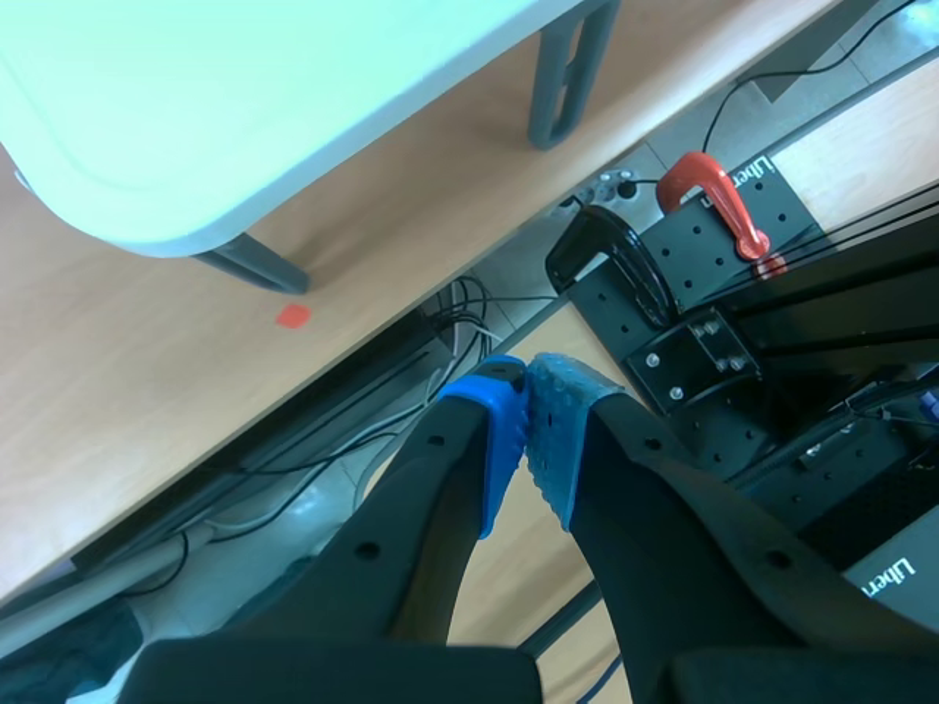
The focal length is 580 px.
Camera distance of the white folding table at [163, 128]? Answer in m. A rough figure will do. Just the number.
0.25
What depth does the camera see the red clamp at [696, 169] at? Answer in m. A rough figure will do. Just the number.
0.45
